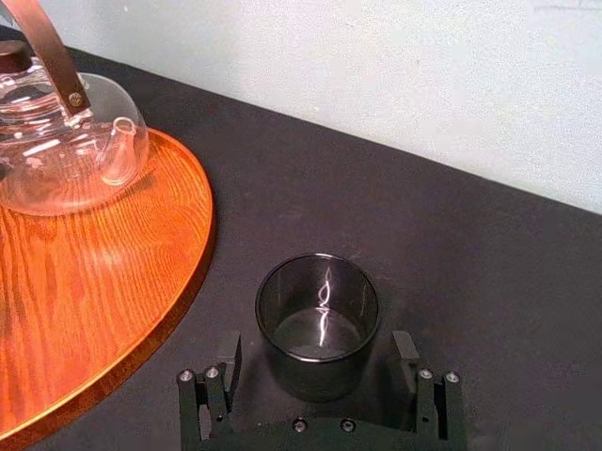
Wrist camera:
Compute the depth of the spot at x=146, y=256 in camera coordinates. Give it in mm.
about 286 mm
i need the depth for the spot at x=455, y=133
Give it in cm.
about 34.3 cm
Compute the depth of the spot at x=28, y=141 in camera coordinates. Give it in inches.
about 10.7 in
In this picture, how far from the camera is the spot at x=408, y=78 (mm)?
about 333 mm
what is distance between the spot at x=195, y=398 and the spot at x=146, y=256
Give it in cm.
about 16.9 cm
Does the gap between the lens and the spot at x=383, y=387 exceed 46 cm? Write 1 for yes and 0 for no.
0
